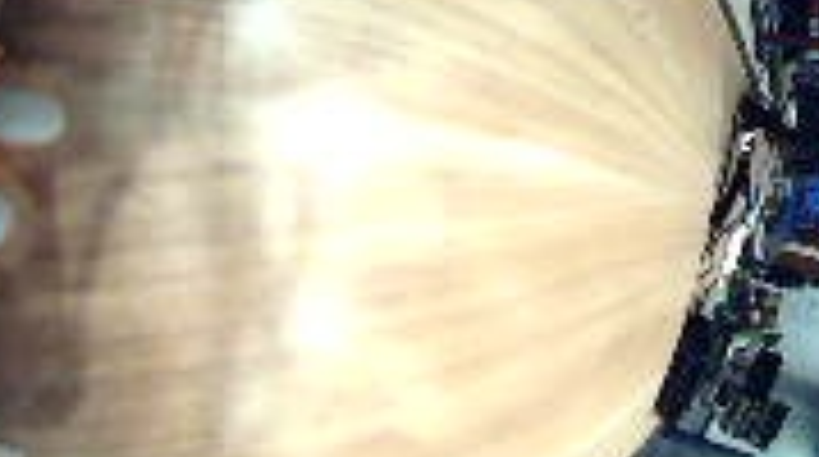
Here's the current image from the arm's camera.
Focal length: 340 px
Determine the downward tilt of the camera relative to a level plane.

57°.

